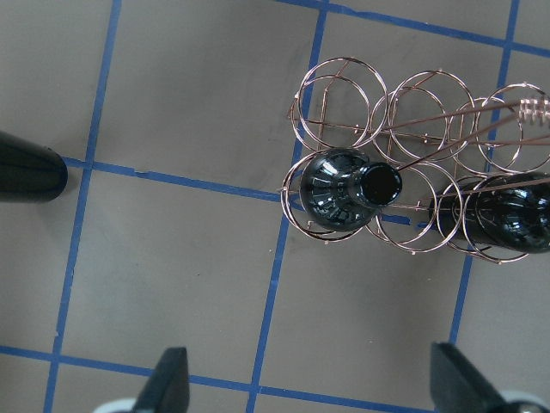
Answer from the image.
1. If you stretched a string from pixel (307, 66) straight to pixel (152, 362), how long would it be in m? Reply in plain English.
Straight line: 0.408m.
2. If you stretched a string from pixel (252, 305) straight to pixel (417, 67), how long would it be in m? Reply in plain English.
Straight line: 0.355m.
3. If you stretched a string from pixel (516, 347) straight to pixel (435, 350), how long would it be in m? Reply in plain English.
Straight line: 0.459m.
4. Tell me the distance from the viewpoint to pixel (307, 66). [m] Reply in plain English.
Approximately 0.481m.
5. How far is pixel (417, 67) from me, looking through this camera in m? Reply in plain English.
Approximately 0.487m.
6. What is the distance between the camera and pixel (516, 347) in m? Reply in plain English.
Around 0.506m.
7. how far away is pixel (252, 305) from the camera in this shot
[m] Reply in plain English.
The depth is 0.489m.
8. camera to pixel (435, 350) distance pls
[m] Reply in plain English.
Approximately 0.142m.
